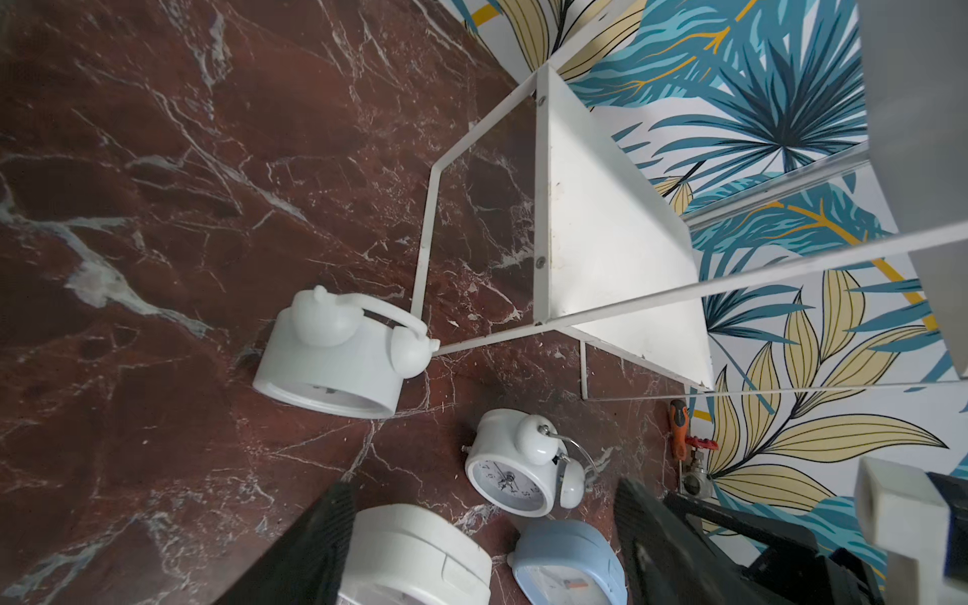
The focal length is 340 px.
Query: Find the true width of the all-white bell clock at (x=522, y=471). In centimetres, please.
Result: That'd be about 9.7 centimetres.
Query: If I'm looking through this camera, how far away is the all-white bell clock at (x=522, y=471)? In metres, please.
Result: I'd say 0.269 metres.
